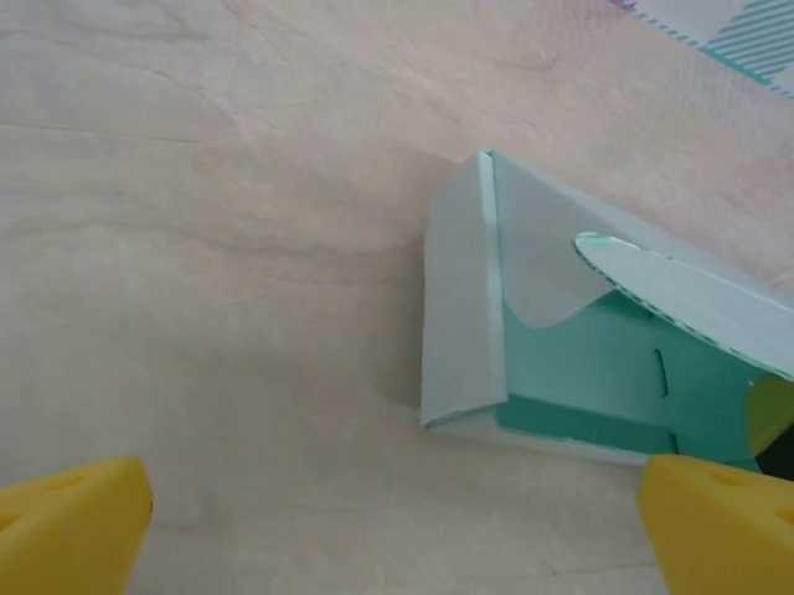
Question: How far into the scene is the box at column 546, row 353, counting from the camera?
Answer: 227 millimeters.

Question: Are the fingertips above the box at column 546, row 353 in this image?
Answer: No.

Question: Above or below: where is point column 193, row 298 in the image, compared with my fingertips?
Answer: Above.

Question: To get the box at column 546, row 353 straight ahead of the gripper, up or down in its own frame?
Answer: Down.

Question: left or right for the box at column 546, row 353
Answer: Right.

